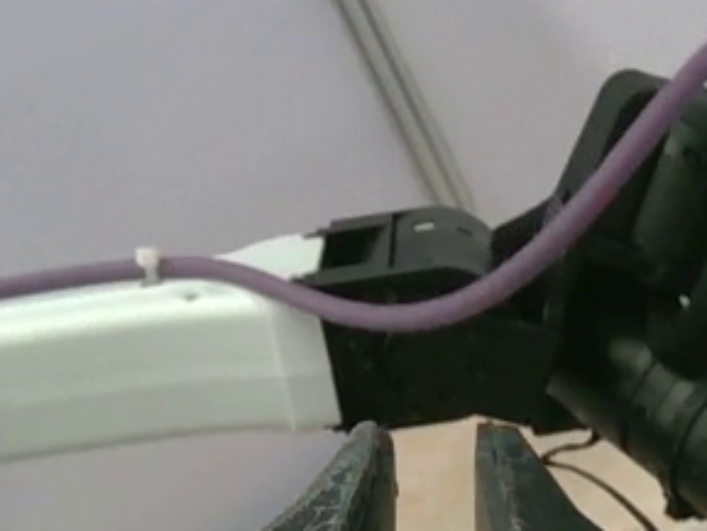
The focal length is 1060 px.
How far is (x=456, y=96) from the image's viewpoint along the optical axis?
1.066m

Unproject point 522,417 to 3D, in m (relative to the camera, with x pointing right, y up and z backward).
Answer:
(0.058, -0.052, -0.354)

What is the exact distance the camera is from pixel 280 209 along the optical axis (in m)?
1.030

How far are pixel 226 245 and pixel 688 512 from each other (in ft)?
2.311

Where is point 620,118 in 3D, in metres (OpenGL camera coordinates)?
(0.087, 0.047, -0.336)

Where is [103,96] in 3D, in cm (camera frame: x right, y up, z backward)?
(-21.0, 14.3, -93.6)

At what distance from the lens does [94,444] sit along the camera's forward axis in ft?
1.191

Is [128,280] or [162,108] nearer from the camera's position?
[128,280]

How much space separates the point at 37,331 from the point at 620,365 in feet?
0.626

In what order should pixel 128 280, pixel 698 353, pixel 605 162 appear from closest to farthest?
1. pixel 605 162
2. pixel 698 353
3. pixel 128 280

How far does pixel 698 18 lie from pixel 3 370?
2.088 feet

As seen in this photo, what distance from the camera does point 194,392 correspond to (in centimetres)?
35.5

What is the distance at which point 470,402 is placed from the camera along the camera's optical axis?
35.3 cm

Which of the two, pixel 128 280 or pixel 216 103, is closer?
pixel 128 280

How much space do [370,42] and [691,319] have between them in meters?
0.786

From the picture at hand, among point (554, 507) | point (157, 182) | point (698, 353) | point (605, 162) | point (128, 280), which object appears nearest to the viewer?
point (554, 507)

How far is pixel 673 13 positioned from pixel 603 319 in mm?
549

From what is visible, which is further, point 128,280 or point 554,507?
point 128,280

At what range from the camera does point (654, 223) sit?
33.5cm

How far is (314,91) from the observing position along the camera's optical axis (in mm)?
1055

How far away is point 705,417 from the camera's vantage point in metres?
0.324

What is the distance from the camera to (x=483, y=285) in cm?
32.1

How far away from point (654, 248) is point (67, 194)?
2.197ft
